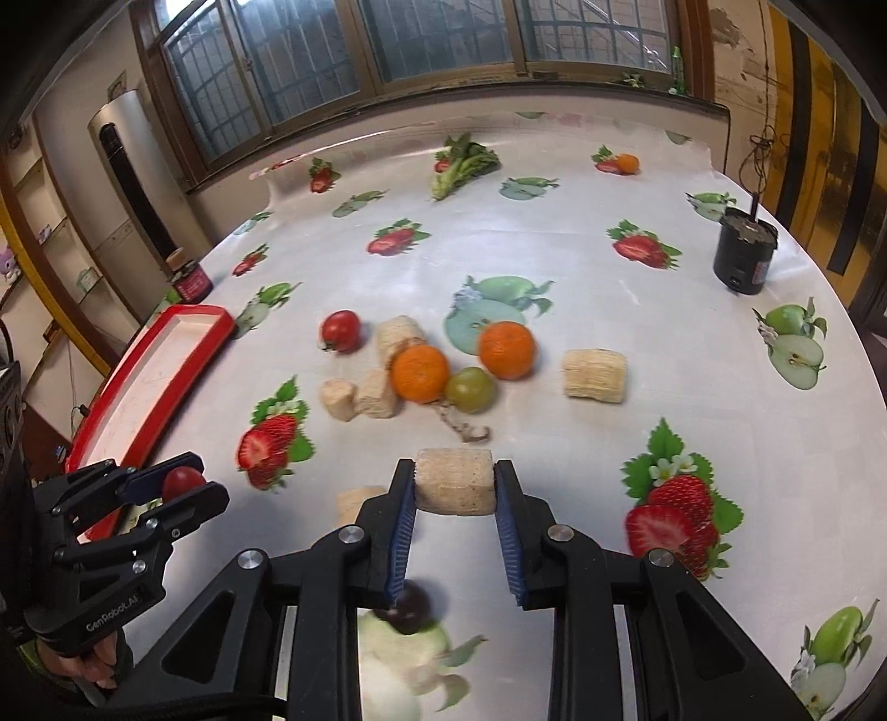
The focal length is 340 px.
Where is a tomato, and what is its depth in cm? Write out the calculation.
Location: (340, 331)
Edge pixels: (340, 310), (340, 352)
Apparent size = 352 - 310 = 42 px
Physical size: about 3.2 cm
Depth = focal length * physical size / apparent size = 340 * 3.2 / 42 = 25.9 cm
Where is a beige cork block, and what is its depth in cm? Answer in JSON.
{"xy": [454, 479], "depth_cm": 10.3}
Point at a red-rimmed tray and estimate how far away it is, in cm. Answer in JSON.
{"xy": [161, 366], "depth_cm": 32.2}
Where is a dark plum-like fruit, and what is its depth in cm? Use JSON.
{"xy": [408, 617], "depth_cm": 12.3}
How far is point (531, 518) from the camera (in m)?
0.081
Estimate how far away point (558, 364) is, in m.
0.215
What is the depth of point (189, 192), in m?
1.406
